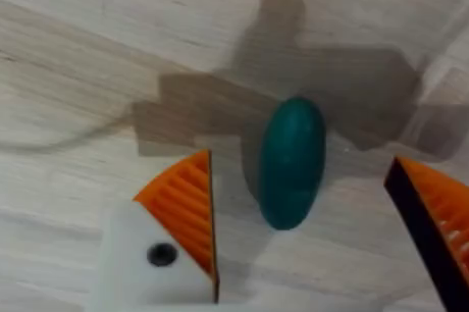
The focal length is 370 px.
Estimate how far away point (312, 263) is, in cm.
24.8
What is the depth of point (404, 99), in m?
0.183
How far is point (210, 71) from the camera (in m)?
0.175
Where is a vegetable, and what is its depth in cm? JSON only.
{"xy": [291, 164], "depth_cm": 17.1}
